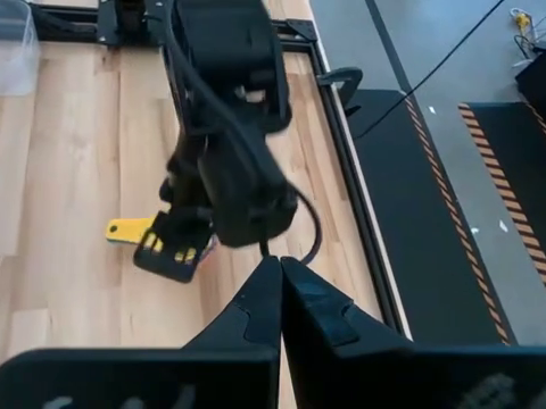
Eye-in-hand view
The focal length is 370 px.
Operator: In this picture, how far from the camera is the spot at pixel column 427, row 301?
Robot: 1.6 metres
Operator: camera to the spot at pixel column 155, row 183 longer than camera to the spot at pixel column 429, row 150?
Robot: nope
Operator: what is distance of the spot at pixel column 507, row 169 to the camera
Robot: 2.2 metres
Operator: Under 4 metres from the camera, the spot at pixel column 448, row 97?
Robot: yep
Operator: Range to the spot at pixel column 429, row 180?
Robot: 2.0 metres
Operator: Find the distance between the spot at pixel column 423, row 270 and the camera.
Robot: 1.7 metres
